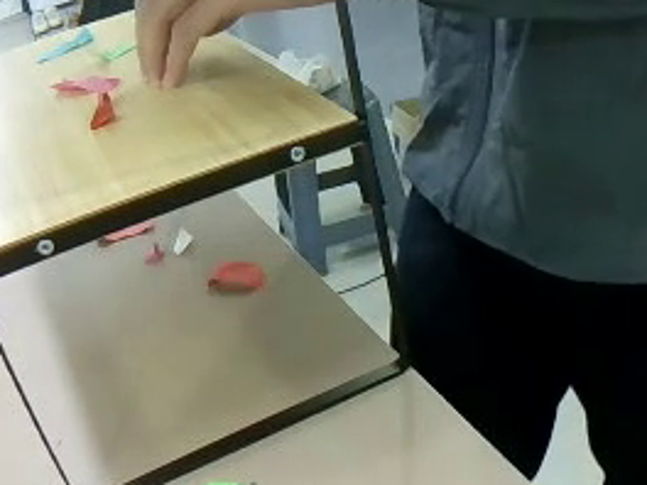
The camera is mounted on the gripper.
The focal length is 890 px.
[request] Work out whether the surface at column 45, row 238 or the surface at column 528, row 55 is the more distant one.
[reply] surface at column 528, row 55
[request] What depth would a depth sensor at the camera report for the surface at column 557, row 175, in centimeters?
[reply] 56.8
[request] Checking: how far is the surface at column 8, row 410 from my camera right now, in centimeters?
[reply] 59.4
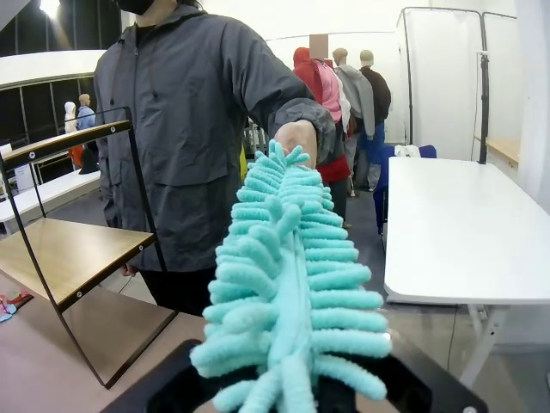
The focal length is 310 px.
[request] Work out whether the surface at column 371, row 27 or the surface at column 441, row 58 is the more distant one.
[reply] surface at column 371, row 27
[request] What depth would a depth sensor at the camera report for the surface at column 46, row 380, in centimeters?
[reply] 36.6
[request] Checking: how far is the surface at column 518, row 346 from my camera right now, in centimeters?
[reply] 105.8
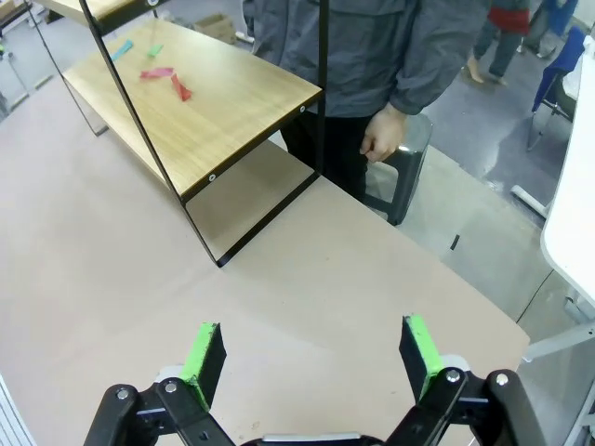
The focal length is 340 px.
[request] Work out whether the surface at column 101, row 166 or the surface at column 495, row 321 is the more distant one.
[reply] surface at column 101, row 166
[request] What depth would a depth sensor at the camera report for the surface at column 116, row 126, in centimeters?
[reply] 36.1
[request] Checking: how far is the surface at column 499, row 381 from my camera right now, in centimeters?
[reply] 8.3
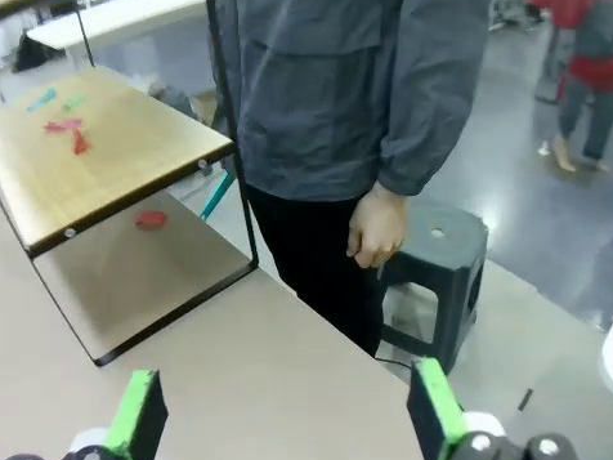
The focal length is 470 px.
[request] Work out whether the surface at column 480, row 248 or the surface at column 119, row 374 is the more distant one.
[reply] surface at column 480, row 248
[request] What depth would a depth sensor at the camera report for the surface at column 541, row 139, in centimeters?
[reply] 223.1
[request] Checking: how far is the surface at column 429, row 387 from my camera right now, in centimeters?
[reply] 11.9
